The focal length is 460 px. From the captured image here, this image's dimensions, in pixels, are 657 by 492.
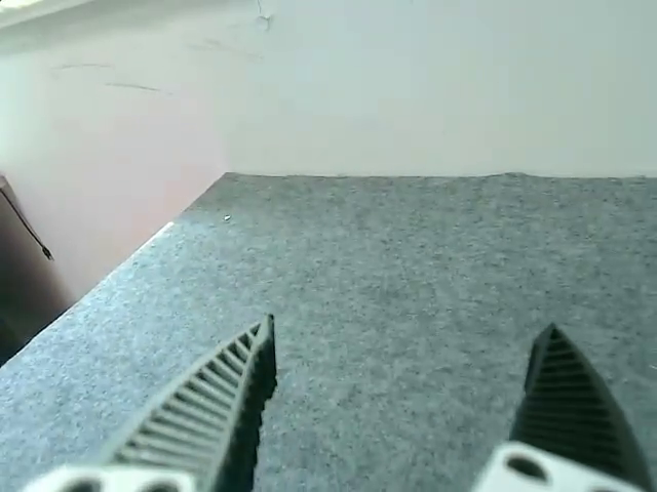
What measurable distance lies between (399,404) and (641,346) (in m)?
0.149

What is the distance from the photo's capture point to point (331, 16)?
0.463 metres

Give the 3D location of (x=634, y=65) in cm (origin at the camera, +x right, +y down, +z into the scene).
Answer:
(25.4, -15.0, 38.0)

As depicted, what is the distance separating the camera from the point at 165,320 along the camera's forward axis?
1.323ft

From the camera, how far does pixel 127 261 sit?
1.646 feet

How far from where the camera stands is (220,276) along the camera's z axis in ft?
1.447

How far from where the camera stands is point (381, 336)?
1.090 ft

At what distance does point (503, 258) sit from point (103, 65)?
0.568m

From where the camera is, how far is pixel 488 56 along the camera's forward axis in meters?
0.424

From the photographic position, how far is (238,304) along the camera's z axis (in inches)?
15.67

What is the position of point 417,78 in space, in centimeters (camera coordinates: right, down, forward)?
(9.1, -16.8, 46.1)

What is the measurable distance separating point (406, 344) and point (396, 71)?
284mm

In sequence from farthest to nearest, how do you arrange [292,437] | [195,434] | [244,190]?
[244,190] → [292,437] → [195,434]

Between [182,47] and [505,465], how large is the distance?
59.0 cm

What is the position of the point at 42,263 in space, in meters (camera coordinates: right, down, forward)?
(-0.613, 0.036, 1.006)

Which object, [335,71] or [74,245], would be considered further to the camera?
[74,245]

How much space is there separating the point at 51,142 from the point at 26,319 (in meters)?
0.458

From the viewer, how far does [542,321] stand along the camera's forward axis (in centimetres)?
31.1

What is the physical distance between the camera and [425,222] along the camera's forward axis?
435 mm

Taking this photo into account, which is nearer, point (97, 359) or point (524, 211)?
point (97, 359)

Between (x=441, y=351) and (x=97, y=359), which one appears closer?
(x=441, y=351)

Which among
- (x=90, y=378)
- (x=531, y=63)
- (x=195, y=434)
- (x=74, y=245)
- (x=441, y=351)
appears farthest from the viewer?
(x=74, y=245)
